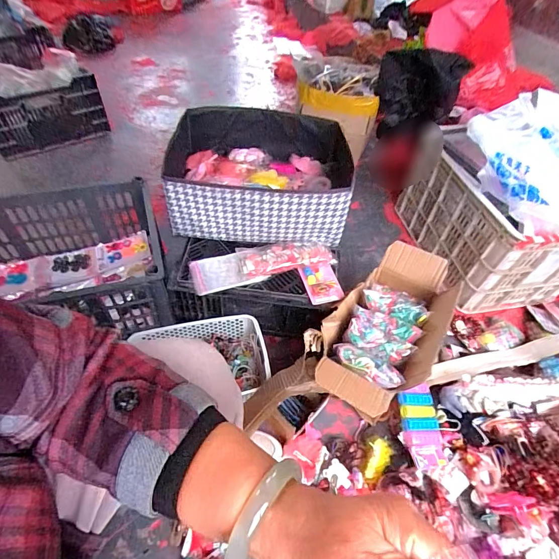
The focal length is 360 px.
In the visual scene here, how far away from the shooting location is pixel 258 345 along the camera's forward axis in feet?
2.787

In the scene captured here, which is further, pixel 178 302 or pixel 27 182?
pixel 27 182

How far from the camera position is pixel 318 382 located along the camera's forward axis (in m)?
0.654

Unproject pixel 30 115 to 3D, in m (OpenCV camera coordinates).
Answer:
(-0.967, -0.635, 1.380)

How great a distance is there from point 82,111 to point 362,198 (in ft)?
3.943

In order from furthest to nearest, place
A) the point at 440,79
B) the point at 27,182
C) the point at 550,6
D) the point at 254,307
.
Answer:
the point at 550,6 > the point at 27,182 > the point at 440,79 > the point at 254,307

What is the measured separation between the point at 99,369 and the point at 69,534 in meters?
0.198

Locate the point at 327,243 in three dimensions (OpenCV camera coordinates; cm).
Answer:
(11.8, -8.8, 87.3)

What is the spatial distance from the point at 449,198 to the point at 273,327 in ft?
2.004

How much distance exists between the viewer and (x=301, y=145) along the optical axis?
0.965 meters

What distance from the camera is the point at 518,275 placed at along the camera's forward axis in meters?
0.919

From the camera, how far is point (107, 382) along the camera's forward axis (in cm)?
27.2

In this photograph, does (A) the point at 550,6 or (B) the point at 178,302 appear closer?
(B) the point at 178,302

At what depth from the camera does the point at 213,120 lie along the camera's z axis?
0.982m

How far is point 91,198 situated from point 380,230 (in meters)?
0.887

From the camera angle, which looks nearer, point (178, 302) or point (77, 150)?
point (178, 302)

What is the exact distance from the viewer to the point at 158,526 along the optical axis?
667mm

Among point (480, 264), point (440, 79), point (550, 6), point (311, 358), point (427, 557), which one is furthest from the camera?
point (550, 6)

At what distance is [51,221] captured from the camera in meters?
0.908

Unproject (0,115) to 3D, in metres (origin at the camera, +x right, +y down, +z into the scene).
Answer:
(-1.047, -0.613, 1.332)

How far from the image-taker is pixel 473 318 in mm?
1006

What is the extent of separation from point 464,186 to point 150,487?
3.166ft

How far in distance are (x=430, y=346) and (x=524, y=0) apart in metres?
2.419
